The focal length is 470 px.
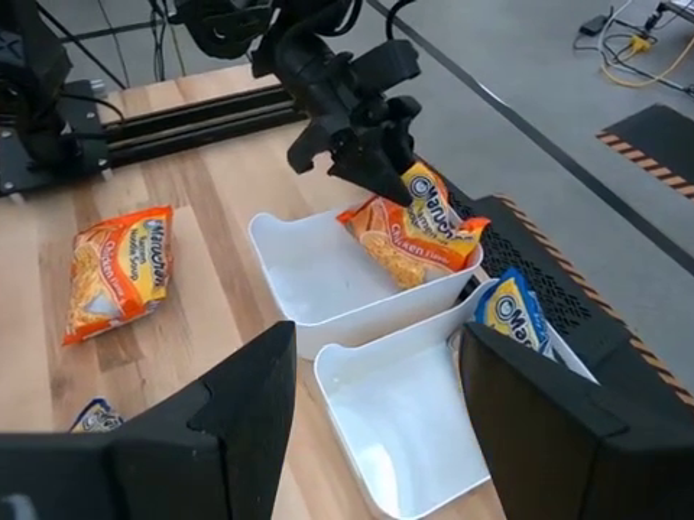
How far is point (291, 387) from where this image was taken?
95mm

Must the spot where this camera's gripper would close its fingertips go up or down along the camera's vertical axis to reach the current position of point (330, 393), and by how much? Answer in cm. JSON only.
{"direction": "down", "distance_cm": 10.2}

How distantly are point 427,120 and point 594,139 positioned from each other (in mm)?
785

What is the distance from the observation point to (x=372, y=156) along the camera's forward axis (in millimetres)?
424

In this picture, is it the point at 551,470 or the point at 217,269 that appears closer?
the point at 551,470

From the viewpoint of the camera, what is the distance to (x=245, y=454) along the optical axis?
66 mm

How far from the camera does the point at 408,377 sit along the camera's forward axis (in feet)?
1.45

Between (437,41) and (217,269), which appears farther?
(437,41)

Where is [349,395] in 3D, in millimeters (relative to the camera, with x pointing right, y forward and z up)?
(2, 427, -124)

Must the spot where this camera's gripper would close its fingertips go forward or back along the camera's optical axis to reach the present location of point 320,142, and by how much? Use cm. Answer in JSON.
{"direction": "forward", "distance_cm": 27.9}

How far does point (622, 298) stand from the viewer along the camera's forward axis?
5.206 feet

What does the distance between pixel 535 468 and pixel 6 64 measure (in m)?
0.59

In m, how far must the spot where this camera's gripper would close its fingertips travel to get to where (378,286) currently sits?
0.40

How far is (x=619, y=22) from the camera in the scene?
3054mm

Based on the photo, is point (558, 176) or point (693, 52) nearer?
point (558, 176)

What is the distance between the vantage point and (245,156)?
0.64 meters

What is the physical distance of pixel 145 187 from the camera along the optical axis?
23.37 inches

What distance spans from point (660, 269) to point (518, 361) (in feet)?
6.35

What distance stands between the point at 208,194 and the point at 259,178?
0.07 m

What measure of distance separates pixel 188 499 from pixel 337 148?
15.39 inches

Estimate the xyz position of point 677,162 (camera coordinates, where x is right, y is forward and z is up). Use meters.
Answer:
(1.474, 2.097, 0.436)

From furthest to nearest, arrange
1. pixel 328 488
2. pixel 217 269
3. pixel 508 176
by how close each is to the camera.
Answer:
1. pixel 508 176
2. pixel 217 269
3. pixel 328 488

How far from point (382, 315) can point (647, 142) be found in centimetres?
229.8

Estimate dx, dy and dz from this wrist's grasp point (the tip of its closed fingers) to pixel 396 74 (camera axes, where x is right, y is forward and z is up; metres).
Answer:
(0.035, 0.304, 0.183)

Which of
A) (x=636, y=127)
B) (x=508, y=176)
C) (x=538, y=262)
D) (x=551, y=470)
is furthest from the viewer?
(x=636, y=127)

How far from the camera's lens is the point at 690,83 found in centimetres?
258.7

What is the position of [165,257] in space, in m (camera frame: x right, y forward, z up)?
(-0.189, 0.481, 0.002)
